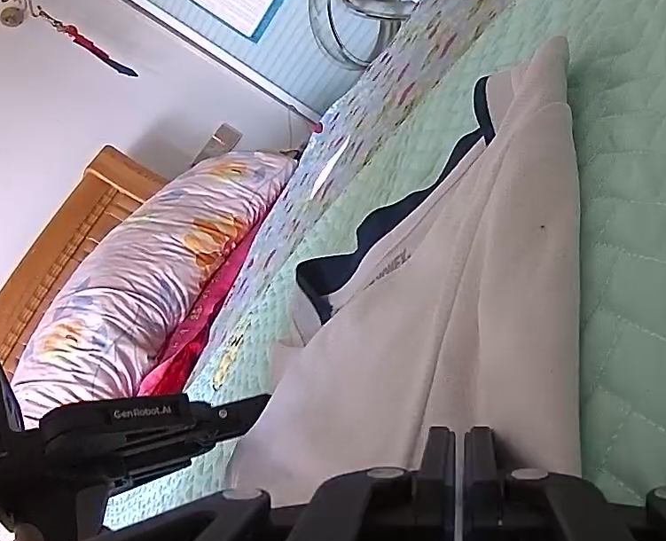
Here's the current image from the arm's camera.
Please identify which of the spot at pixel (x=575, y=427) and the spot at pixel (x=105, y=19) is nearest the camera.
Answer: the spot at pixel (x=575, y=427)
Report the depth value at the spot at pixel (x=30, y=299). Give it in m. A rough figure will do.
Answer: 1.6 m
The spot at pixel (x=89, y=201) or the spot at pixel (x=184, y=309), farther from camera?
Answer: the spot at pixel (x=89, y=201)
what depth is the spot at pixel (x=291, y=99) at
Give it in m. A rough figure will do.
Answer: 2.6 m
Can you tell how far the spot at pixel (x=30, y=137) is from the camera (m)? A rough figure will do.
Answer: 2.0 m
